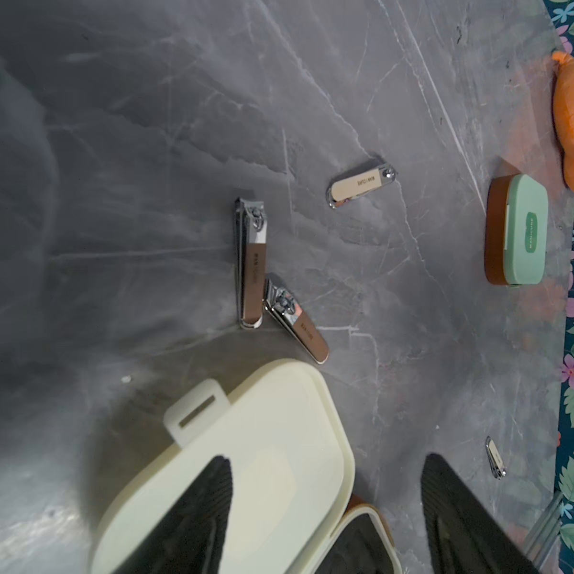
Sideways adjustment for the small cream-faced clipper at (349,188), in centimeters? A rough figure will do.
It comes to 1 centimeter to the right.
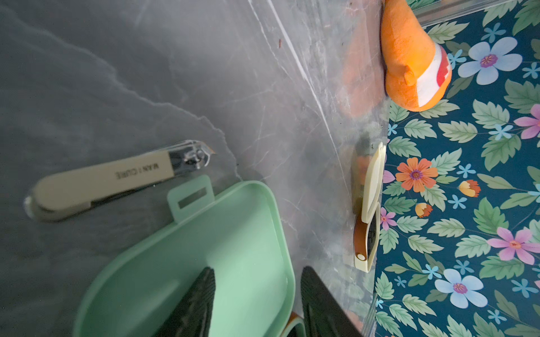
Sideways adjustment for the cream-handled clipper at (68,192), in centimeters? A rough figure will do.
It comes to 6 centimeters to the left.
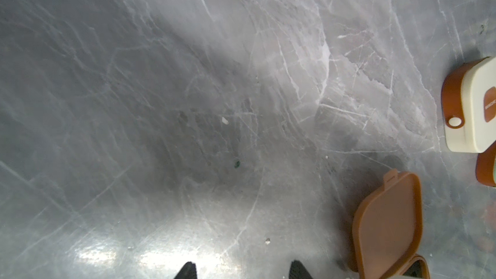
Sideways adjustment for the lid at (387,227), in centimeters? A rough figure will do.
It comes to 16 centimeters to the right.
